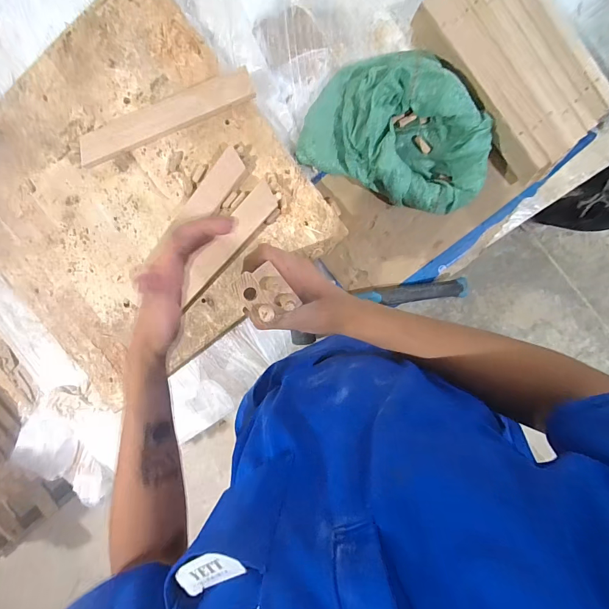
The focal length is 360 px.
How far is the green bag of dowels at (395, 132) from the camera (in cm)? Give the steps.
Edge pixels: (312, 104), (485, 182)
Real size ≈ 32.2 cm
Apparent size = √((485 - 312)² + (182 - 104)²) = 190 px
Depth = focal length · real size / apparent size = 360 · 32.2 / 190 = 61.0 cm
